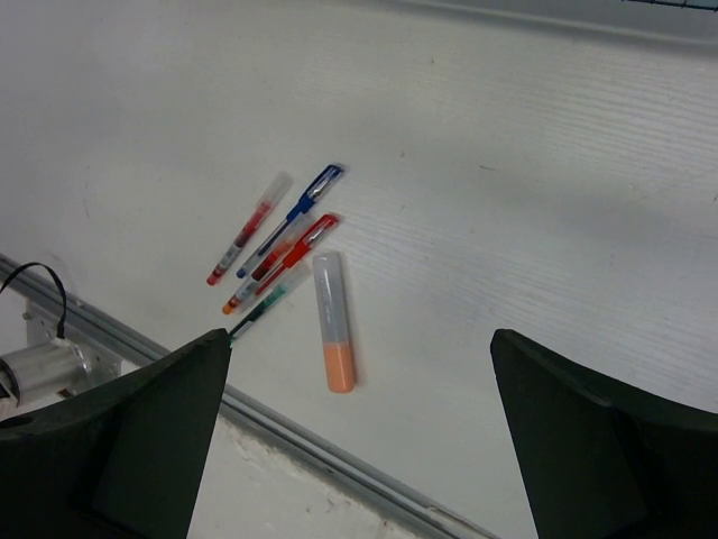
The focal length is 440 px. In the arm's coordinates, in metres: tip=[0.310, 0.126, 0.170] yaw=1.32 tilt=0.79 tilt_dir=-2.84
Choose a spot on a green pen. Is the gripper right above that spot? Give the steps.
Green pen: at (293, 280)
Spot straight below the gripper: (483, 260)
Gap right in the picture ≈ -0.163 m
Gap up in the picture ≈ -0.028 m
Picture right, in the arm's axes = (cos(yaw), sin(yaw)) = (cos(1.32), sin(1.32)) = (0.248, 0.969)
Picture up, in the arm's axes = (-sin(yaw), cos(yaw)) = (-0.969, 0.248)
Move = gap right · picture right + gap up · picture up = -0.163 · (0.248, 0.969) + (-0.028) · (-0.969, 0.248) = (-0.013, -0.165) m
Target = tip + move = (0.310, 0.126) + (-0.013, -0.165) = (0.297, -0.039) m
Distance to move = √((-0.013)² + (-0.165)²) = 0.166 m
Lined up (within 0.02 m)? 0.166 ≥ 0.02, so no
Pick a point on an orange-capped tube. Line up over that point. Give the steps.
Orange-capped tube: at (328, 264)
Spot straight below the gripper: (483, 260)
Gap right in the picture ≈ -0.126 m
Gap up in the picture ≈ -0.012 m
Picture right, in the arm's axes = (cos(yaw), sin(yaw)) = (cos(1.32), sin(1.32)) = (0.248, 0.969)
Picture up, in the arm's axes = (-sin(yaw), cos(yaw)) = (-0.969, 0.248)
Move = gap right · picture right + gap up · picture up = -0.126 · (0.248, 0.969) + (-0.012) · (-0.969, 0.248) = (-0.020, -0.125) m
Target = tip + move = (0.310, 0.126) + (-0.020, -0.125) = (0.290, 0.001) m
Distance to move = √((-0.020)² + (-0.125)²) = 0.127 m
Lined up before moving (within 0.02 m)? 0.127 ≥ 0.02, so no
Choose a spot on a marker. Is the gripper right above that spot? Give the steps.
Marker: at (281, 185)
Spot straight below the gripper: (483, 260)
Gap right in the picture ≈ -0.172 m
Gap up in the picture ≈ 0.052 m
Picture right, in the arm's axes = (cos(yaw), sin(yaw)) = (cos(1.32), sin(1.32)) = (0.248, 0.969)
Picture up, in the arm's axes = (-sin(yaw), cos(yaw)) = (-0.969, 0.248)
Move = gap right · picture right + gap up · picture up = -0.172 · (0.248, 0.969) + 0.052 · (-0.969, 0.248) = (-0.093, -0.154) m
Target = tip + move = (0.310, 0.126) + (-0.093, -0.154) = (0.217, -0.028) m
Distance to move = √((-0.093)² + (-0.154)²) = 0.180 m
Lined up (within 0.02 m)? 0.180 ≥ 0.02, so no
